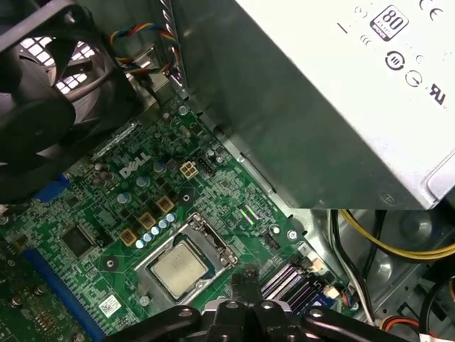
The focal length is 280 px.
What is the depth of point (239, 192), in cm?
22.5
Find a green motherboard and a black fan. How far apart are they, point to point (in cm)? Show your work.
Green motherboard: pixel (163, 172), depth ≈ 22.3 cm
Black fan: pixel (50, 127), depth ≈ 12.9 cm
Offset in the image plane ≈ 3.8 cm
Depth offset = 22.3 - 12.9 = 9.4 cm
Total distance = √(offset in the image plane² + depth offset²) = √(3.8² + 9.4²) = 10.1 cm
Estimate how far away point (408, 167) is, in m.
0.086
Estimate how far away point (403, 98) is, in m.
0.088
